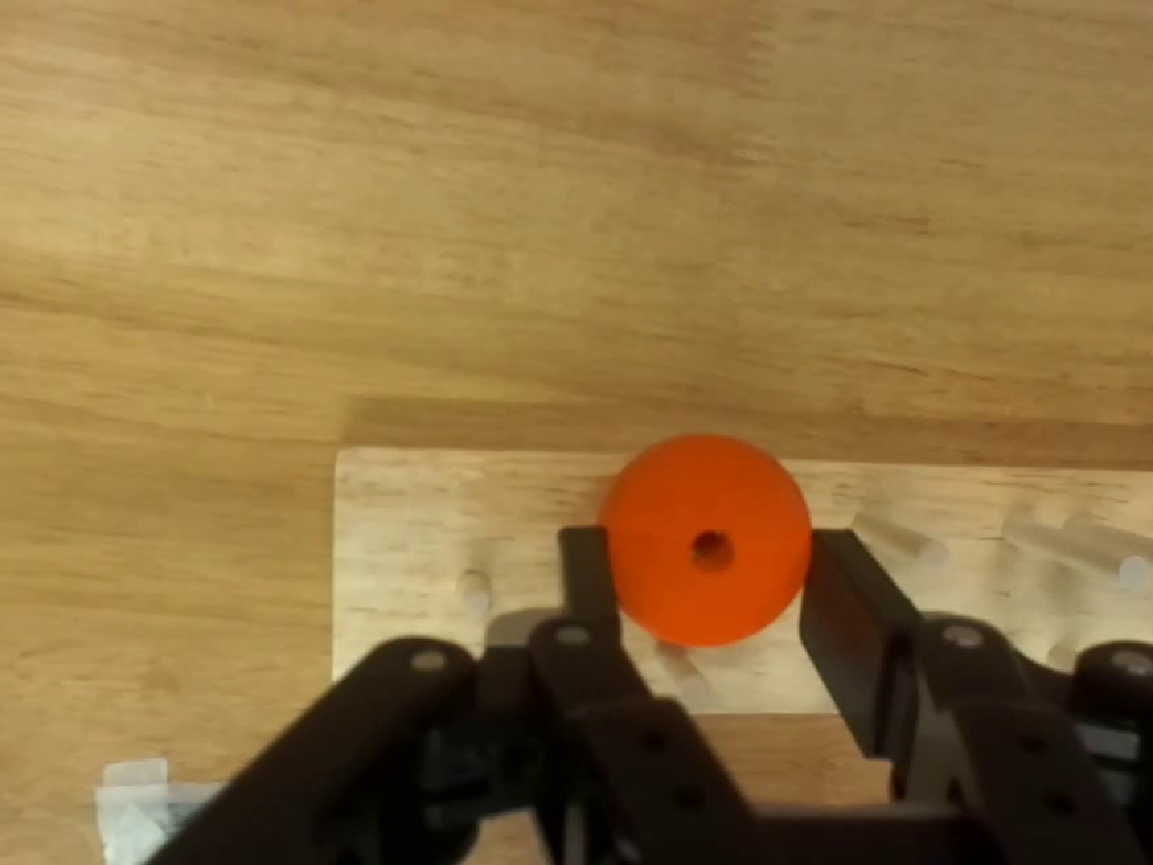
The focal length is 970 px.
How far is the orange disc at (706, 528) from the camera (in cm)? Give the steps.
Physical size ≈ 3.6 cm
Opposite edges: (686, 436), (732, 642)
Apparent size = √((732 − 686)² + (642 − 436)²) = 211 px
Distance = focal length × physical size / apparent size = 970 × 3.6 / 211 = 16.5 cm
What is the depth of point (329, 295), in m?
0.189
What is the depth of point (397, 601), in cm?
18.8
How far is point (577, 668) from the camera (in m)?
0.119
